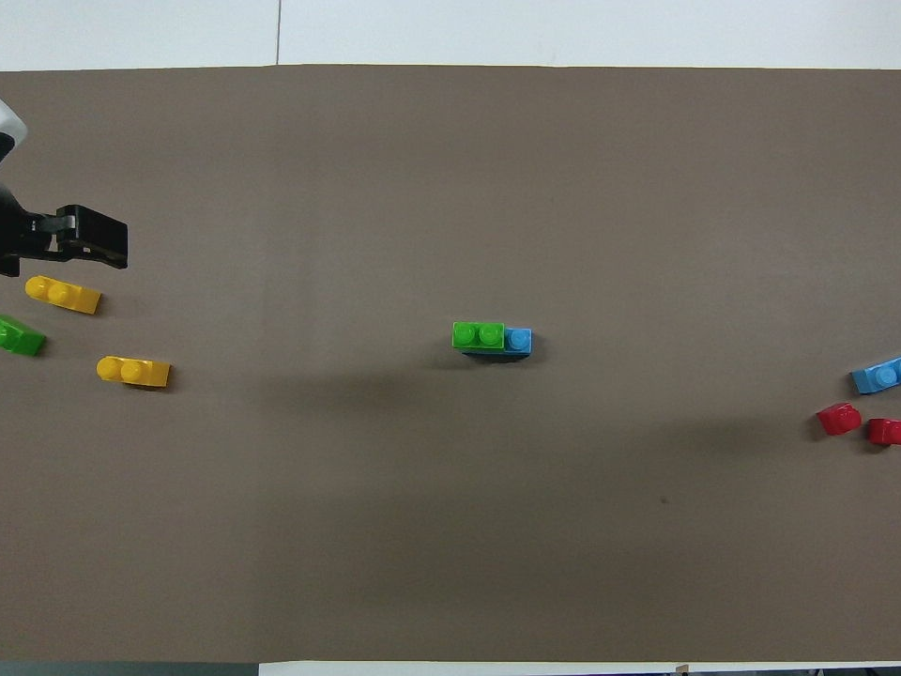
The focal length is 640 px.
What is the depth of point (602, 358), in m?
0.85
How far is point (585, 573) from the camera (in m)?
0.82
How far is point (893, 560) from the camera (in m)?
0.82
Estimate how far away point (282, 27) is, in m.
0.91
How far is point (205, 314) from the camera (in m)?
0.86
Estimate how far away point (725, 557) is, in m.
0.82
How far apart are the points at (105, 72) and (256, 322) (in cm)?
42.9
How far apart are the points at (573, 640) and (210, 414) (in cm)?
55.3
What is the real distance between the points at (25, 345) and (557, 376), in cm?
69.8
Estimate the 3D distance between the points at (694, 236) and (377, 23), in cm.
53.7
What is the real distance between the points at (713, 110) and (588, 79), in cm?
17.8
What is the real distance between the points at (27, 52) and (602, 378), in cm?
93.9
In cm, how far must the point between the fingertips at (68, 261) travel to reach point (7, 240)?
12.9
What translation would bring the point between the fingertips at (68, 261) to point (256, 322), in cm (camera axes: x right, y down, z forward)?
4.1, 4.7, 28.2
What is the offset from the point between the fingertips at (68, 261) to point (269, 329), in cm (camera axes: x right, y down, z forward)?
5.7, 5.6, 28.3
